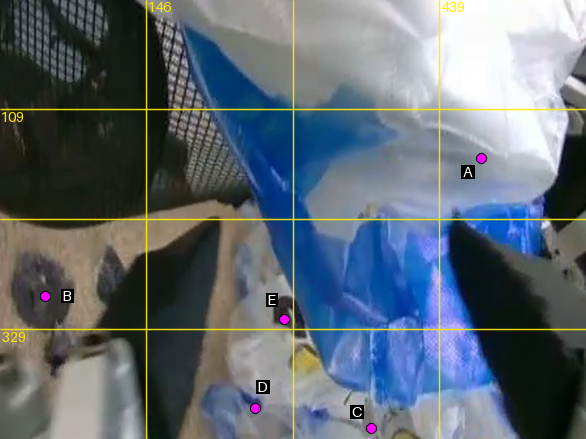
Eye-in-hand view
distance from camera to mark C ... 67.4 centimetres.
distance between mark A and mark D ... 48.6 centimetres.
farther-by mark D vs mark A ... 43.0 centimetres.
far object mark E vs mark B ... Mark E.
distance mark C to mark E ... 21.7 centimetres.
